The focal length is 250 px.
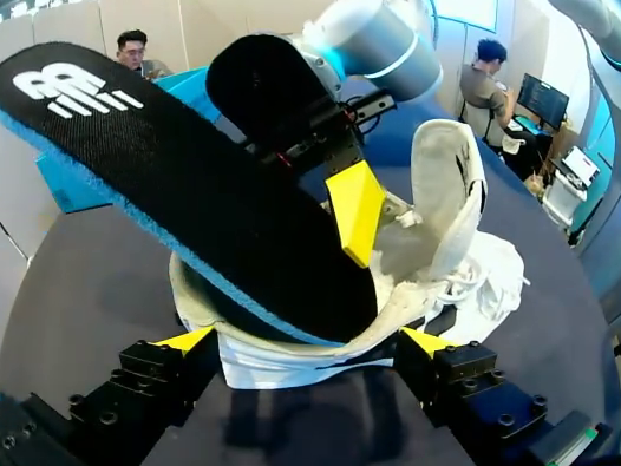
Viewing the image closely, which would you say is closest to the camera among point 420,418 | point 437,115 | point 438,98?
point 420,418

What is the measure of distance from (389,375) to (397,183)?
10.18 inches

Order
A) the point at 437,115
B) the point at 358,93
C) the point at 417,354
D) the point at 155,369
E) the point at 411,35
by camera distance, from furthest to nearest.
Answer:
the point at 358,93
the point at 437,115
the point at 411,35
the point at 417,354
the point at 155,369

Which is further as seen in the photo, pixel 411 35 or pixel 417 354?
pixel 411 35

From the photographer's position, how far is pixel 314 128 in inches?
5.66

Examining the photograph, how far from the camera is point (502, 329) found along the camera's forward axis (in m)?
0.181

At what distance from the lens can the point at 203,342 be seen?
0.087m

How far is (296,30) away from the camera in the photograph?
159.7 cm

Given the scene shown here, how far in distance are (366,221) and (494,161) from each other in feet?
1.622

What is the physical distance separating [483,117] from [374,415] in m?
2.133

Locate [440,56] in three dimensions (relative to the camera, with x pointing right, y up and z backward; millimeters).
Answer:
(1078, 1471, -1467)

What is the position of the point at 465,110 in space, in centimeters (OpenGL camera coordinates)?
(129.5, 103.1, -160.6)

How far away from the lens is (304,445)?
132 mm

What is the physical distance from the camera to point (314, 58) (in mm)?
196

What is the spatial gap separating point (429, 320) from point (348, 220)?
0.086 metres

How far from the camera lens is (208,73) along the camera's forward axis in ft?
0.412

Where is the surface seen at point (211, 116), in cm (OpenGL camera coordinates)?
(-22.7, 27.1, -50.1)

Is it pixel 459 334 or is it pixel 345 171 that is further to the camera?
pixel 459 334

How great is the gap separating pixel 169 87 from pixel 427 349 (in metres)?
0.733

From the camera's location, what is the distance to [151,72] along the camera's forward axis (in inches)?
45.59

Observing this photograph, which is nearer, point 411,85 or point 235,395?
point 235,395

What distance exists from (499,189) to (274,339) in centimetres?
43.3

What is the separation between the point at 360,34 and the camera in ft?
0.644
